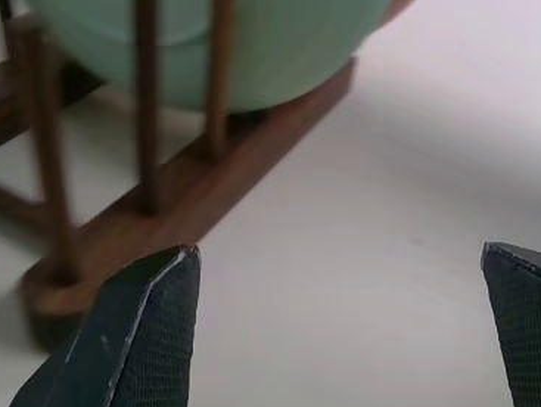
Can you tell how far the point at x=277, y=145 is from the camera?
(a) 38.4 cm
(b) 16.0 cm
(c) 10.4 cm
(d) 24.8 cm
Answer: d
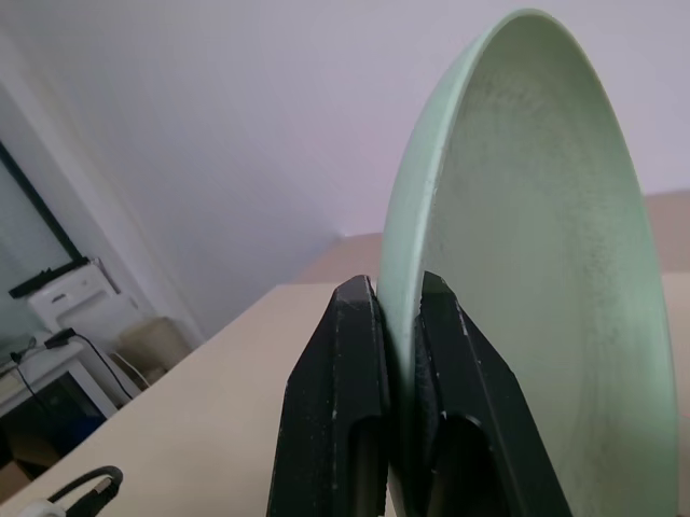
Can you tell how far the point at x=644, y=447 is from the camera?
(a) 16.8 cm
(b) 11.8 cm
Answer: a
